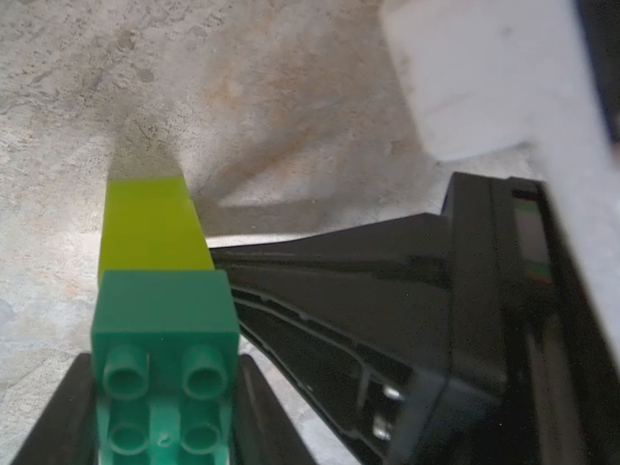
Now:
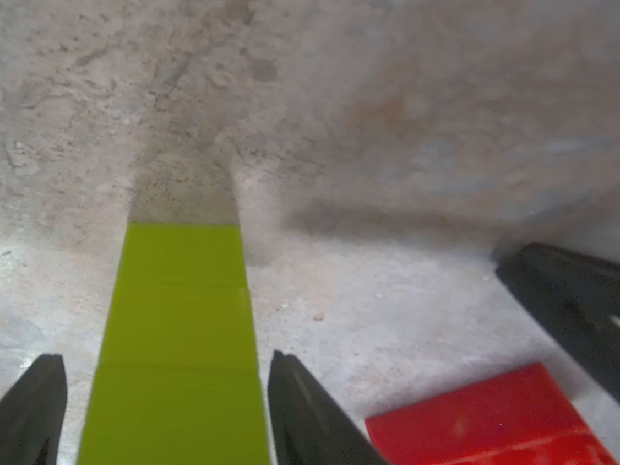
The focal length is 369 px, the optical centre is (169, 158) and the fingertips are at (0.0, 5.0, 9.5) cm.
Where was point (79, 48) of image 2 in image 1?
[34, 71]
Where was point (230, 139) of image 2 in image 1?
[134, 121]
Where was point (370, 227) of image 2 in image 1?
[233, 173]
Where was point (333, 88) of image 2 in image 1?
[187, 82]
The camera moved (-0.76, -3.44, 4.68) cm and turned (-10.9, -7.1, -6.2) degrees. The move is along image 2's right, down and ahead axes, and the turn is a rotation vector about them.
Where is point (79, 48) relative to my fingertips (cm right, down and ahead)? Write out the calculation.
In image 1: (34, 71)
Lens distortion: small
Corrected for the turn = (34, 71) rotated by (10.9, 7.1, 6.2) degrees = (91, -15)
Disparity in y = -15 - 48 = -63 px
Pixels from centre = -15 - 158 = -173 px
Depth = (focal length * move down - pixels from centre * move ahead) / disparity = (369 * (-3.44) - (-173) * 4.68) / (-63) = (-1269.36 - (-809.64)) / (-63) = -459.72 / (-63) = 7.3 cm
Right of the camera ≈ -1.8 cm
Down from the camera ≈ -2.0 cm
From the fingertips = (right, down, depth) - fingertips = (-1.8, -2.0, 7.3) - (0.0, 5.0, 9.5) = (-1.8, -7.0, -2.2) cm
Between the fingers? no
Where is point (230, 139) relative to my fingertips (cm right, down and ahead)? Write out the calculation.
In image 1: (134, 121)
Lens distortion: small
Corrected for the turn = (134, 121) rotated by (10.9, 7.1, 6.2) degrees = (188, 47)
Disparity in y = 47 - 139 = -92 px
Pixels from centre = 47 - 158 = -111 px
Depth = (focal length * move down - pixels from centre * move ahead) / disparity = (369 * (-3.44) - (-111) * 4.68) / (-92) = (-1269.36 - (-519.48)) / (-92) = -749.88 / (-92) = 8.2 cm
Right of the camera = (x - centre x) * depth / focal length = (230 - 169) * 8.2 / 369 = 1.4 cm
Down from the camera = (y - centre y) * depth / focal length = (139 - 158) * 8.2 / 369 = -0.4 cm
From the fingertips = (right, down, depth) - fingertips = (1.4, -0.4, 8.2) - (0.0, 5.0, 9.5) = (1.4, -5.4, -1.3) cm
Between the fingers? no
